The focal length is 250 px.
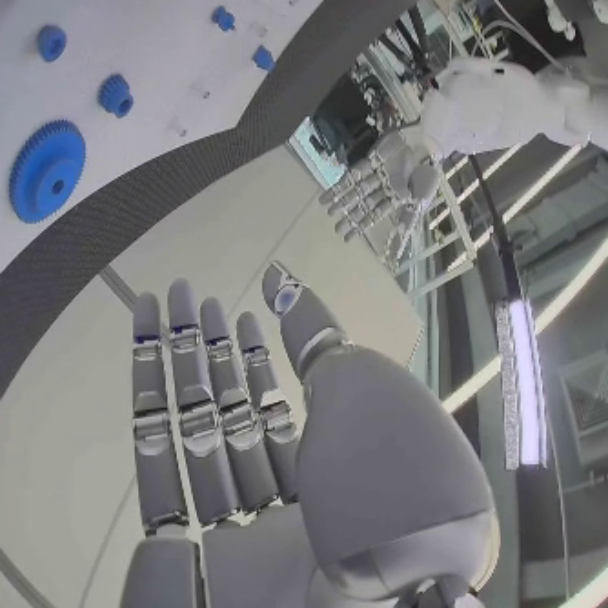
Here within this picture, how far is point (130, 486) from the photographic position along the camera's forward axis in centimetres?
86.7

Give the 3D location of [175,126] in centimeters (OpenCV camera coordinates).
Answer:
(-15.1, -17.1, 24.8)

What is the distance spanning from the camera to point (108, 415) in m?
0.892

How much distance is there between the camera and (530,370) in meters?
0.458

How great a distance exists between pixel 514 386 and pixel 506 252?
33.1cm

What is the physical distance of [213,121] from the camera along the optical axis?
0.318 m

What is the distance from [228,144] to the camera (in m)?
0.435

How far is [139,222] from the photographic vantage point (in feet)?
1.082

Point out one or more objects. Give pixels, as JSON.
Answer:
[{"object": "gear", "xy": [44, 170]}]

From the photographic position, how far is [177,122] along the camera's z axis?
9.69 inches

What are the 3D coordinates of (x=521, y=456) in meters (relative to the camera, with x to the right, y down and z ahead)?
(0.543, 0.284, 0.406)

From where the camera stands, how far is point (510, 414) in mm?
467
